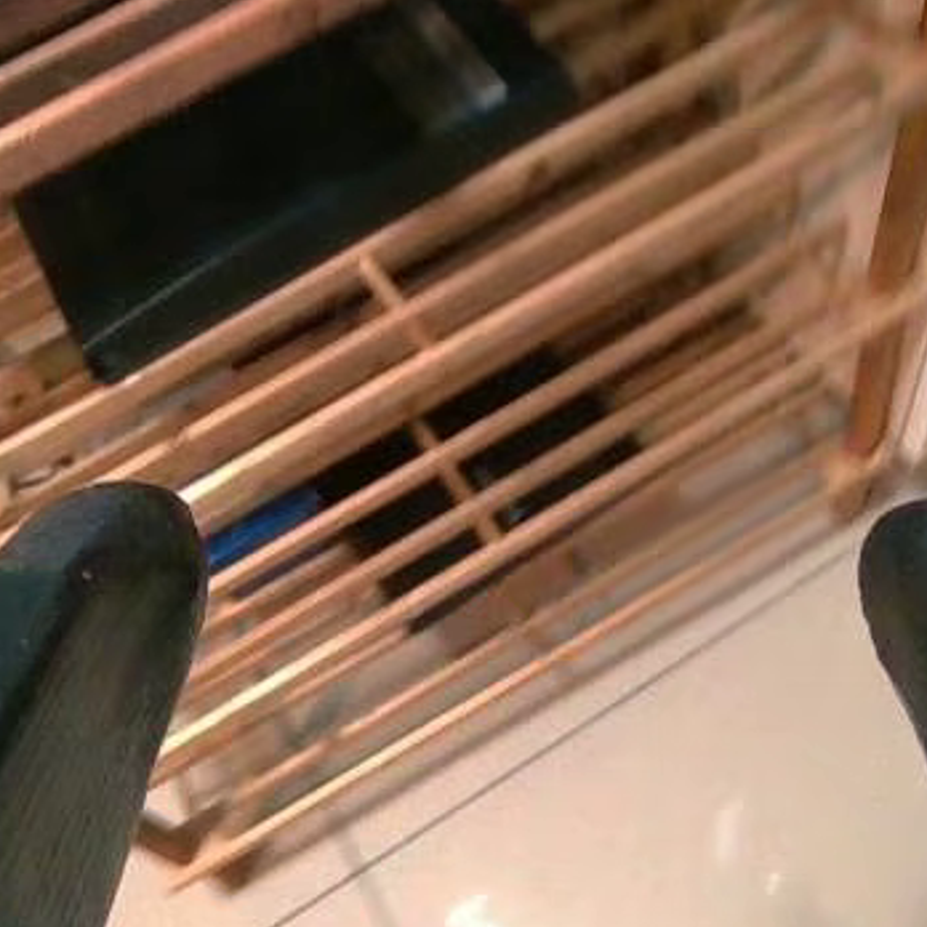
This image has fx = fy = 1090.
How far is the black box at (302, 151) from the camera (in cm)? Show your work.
True size ~ 24.2 cm
Opposite edges: (54, 295), (524, 23)
Size in pixels = sqrt((524 - 54)**2 + (295 - 23)**2) = 543 px
Depth = focal length * true size / size in pixels = 1090 * 24.2 / 543 = 48.6 cm
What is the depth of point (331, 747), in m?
0.790
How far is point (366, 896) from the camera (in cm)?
79.2
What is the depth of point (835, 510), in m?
0.859
